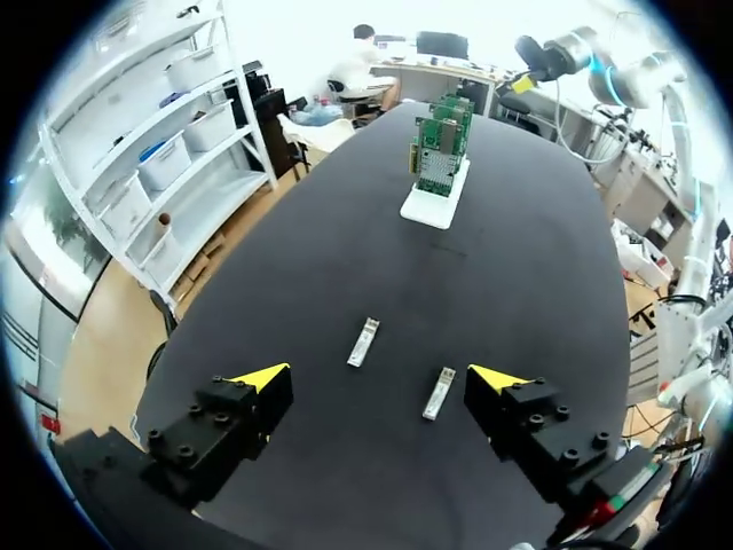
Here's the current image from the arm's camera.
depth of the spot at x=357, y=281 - 306 millimeters
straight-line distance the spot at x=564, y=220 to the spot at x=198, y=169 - 1556 millimeters
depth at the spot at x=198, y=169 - 947 millimeters
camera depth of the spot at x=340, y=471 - 183 millimeters
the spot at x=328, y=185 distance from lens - 419 millimeters
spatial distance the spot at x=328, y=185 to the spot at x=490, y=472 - 501 millimeters
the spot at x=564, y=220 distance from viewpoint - 366 millimeters
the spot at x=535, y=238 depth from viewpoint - 341 millimeters
